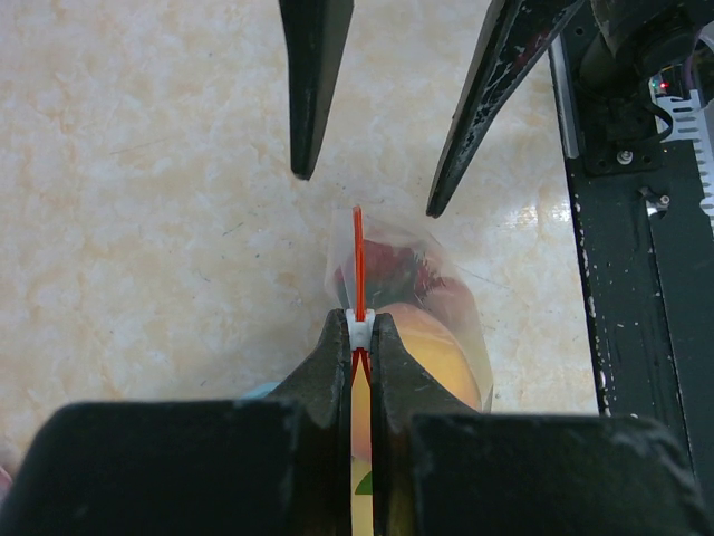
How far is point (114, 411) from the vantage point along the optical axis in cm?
3.4

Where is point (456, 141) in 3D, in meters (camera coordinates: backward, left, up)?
(-0.130, -0.028, 0.038)

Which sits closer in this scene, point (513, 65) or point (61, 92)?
point (513, 65)

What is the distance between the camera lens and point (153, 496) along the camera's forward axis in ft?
0.10

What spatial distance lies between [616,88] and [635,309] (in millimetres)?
201

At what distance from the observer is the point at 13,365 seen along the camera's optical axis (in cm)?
43.8

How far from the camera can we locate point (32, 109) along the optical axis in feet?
1.60

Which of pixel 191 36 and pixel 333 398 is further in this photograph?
pixel 191 36

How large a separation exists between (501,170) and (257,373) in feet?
1.00

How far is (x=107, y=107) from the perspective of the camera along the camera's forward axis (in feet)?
1.57

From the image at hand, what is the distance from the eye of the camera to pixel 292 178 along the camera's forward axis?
0.44m

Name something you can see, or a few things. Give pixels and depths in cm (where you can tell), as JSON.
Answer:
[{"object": "black base rail", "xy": [647, 279], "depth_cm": 38.9}, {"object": "red-orange zipper", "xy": [358, 257]}]

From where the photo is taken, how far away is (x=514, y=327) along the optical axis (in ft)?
1.30

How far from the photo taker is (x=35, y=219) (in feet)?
1.52

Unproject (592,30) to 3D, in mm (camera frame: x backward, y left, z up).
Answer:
(-428, -229, 236)

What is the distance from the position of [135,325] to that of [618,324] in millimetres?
459

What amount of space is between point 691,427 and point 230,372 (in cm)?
40.8

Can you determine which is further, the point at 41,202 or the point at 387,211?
the point at 41,202
